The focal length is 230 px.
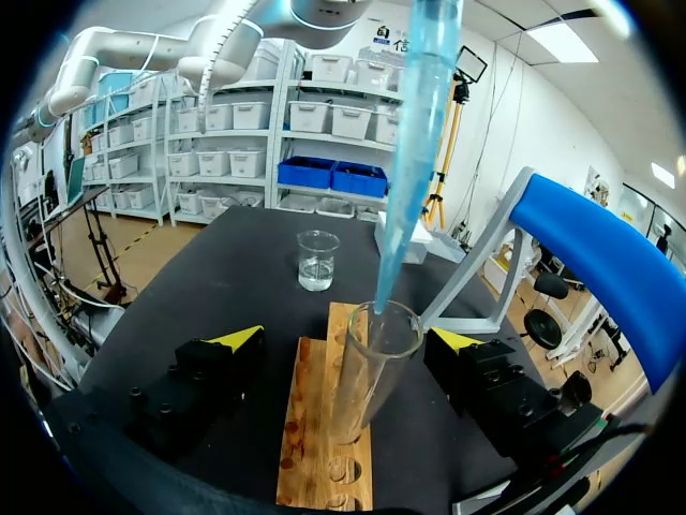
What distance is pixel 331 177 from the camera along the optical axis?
1695 millimetres

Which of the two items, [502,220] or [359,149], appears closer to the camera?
[502,220]

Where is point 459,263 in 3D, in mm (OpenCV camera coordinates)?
(281, 31, 521)

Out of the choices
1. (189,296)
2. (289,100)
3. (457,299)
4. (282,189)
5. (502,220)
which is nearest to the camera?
(502,220)

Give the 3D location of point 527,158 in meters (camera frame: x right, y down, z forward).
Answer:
(2.250, -1.159, 1.975)

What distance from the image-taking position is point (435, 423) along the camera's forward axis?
0.628ft

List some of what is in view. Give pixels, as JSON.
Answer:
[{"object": "clear test tube", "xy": [370, 376]}, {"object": "glass beaker", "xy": [318, 261]}, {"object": "wooden rack", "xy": [327, 430]}]

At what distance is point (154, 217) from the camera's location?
1.819 metres

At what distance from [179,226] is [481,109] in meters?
3.443

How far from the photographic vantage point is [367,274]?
43.7 centimetres

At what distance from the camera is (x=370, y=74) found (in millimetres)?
1295

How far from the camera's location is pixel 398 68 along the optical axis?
1.257 metres

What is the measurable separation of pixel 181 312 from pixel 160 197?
100.92 inches

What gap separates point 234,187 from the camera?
2.010 metres

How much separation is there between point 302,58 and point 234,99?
789mm

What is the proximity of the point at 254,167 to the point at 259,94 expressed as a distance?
32.01 inches

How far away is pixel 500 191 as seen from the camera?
7.293 ft

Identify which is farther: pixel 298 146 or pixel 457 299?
pixel 298 146
